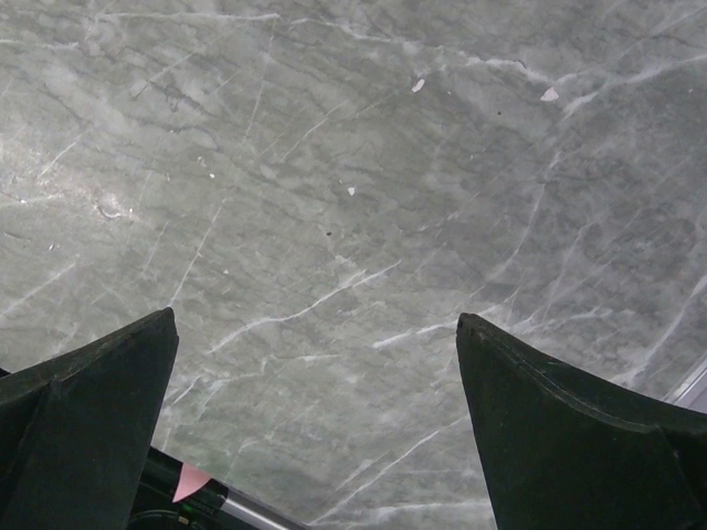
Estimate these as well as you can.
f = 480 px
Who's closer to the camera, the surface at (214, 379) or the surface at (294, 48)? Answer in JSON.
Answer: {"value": "surface at (294, 48)"}
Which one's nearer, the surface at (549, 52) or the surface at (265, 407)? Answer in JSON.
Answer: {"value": "surface at (549, 52)"}
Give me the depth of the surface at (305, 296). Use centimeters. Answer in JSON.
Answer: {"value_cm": 29.1}
